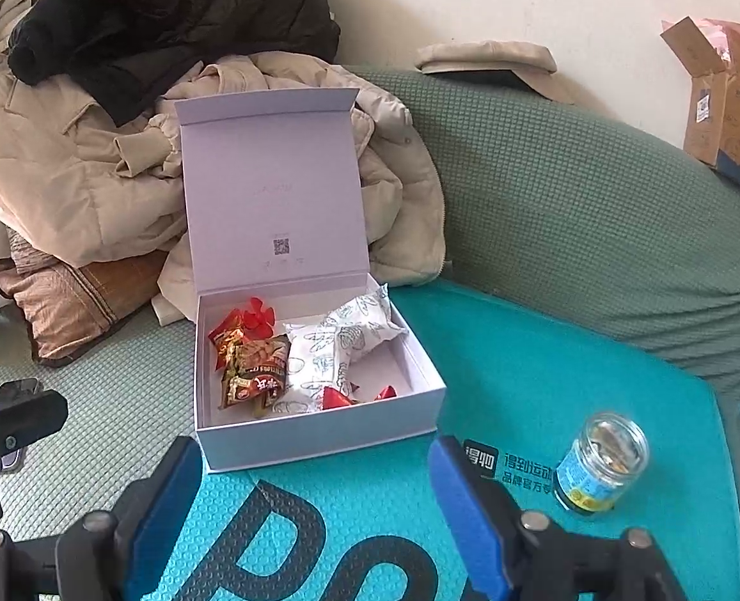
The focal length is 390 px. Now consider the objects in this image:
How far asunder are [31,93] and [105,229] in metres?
0.266

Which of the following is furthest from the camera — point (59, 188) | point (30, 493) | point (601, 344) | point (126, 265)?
point (601, 344)

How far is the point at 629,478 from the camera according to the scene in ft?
0.838

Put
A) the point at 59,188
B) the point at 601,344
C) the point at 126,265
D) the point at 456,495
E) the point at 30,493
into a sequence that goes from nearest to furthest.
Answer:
the point at 456,495 → the point at 30,493 → the point at 59,188 → the point at 126,265 → the point at 601,344

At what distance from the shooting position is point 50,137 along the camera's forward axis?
1.135 feet

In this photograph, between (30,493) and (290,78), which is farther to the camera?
(290,78)

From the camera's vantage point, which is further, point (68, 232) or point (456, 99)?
point (456, 99)

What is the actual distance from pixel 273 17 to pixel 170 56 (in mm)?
186

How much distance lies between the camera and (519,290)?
60.4 centimetres

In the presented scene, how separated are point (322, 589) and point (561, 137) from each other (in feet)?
1.948

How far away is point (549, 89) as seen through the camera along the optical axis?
0.478 metres

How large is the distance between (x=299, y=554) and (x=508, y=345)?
367mm

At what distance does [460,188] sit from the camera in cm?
58.7

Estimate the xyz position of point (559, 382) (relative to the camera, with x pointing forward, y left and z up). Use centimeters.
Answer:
(44.7, -24.2, -9.6)

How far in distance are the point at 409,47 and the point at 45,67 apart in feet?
2.025

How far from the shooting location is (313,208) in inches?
18.91

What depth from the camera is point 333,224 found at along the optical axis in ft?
1.608

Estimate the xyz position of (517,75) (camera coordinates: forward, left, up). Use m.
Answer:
(0.466, -0.218, 0.320)

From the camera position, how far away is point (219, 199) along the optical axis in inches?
17.38

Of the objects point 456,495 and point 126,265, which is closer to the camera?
point 456,495

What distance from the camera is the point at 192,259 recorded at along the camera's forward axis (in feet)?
1.438

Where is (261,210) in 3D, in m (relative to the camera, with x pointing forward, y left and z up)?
(0.459, 0.130, 0.112)

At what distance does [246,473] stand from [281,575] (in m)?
0.100
